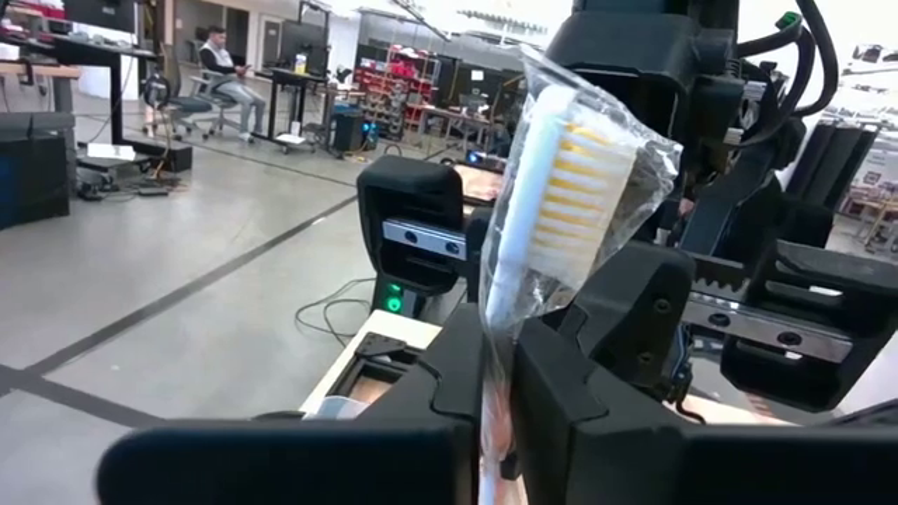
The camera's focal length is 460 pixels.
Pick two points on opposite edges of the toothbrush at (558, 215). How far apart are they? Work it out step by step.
True span ~ 2.0 cm
Endpoints: (509, 202), (607, 228)
Span in pixels = sqrt((607 - 509)**2 + (228 - 202)**2) = 101 px
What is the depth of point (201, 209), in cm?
344.1
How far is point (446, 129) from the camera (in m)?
5.223
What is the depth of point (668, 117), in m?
0.146
